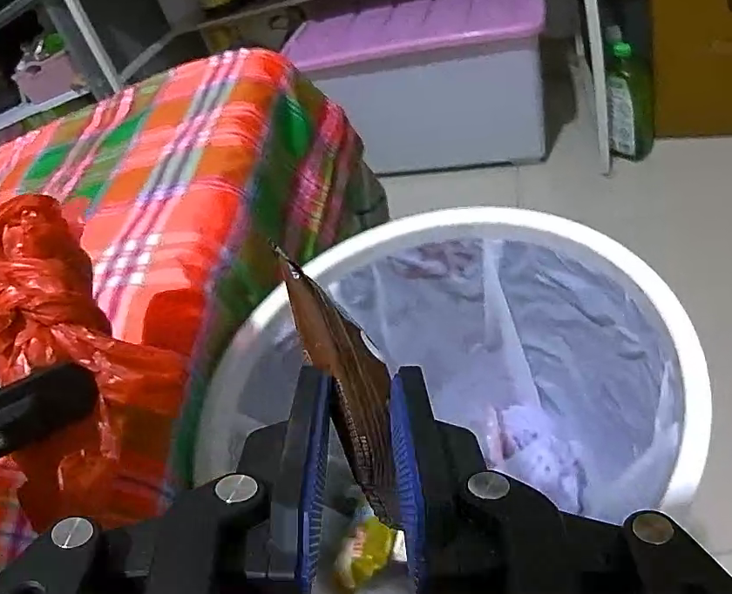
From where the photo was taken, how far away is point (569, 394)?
0.35m

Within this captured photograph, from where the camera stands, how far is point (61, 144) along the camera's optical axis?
1.624 ft

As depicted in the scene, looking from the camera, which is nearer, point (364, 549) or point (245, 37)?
point (364, 549)

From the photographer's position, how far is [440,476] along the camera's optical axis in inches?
3.14

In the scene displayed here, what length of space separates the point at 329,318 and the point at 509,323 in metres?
0.23

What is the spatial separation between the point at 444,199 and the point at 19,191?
799mm

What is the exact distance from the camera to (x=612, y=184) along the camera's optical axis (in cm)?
94.2

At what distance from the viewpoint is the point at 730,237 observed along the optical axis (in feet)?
2.54

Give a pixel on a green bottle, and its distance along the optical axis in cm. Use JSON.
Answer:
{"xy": [625, 97], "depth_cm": 86.4}

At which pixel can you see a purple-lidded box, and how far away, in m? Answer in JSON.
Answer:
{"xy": [429, 75], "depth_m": 0.922}

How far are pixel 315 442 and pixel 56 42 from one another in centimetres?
127.6

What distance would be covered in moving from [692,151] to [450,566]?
3.728ft

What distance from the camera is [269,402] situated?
0.30 meters

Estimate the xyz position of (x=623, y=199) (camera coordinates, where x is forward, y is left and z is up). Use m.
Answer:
(0.913, -0.484, 0.176)

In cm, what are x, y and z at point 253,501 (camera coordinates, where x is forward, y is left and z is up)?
(7.5, 1.7, -3.1)

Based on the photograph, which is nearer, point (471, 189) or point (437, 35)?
point (437, 35)

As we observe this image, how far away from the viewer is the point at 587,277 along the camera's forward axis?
0.27m

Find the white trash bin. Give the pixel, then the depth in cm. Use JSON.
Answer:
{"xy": [690, 354], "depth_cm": 20.0}

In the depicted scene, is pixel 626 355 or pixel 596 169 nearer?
pixel 626 355

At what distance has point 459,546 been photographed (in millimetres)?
69

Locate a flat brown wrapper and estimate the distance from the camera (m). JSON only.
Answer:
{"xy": [346, 371], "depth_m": 0.126}
